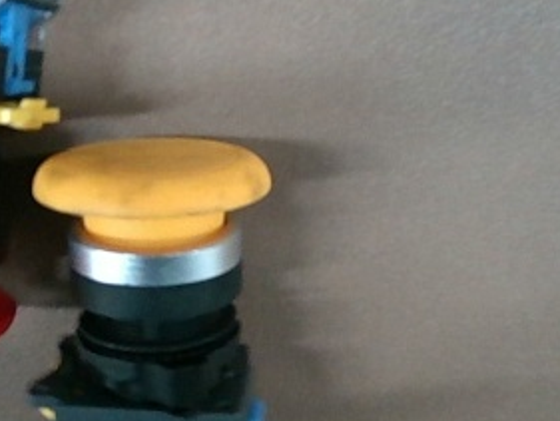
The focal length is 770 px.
Q: What's your best estimate of how long the yellow button @ (150, 194) is? A rough figure will do. Say it as you would aloud.
A: Four centimetres.
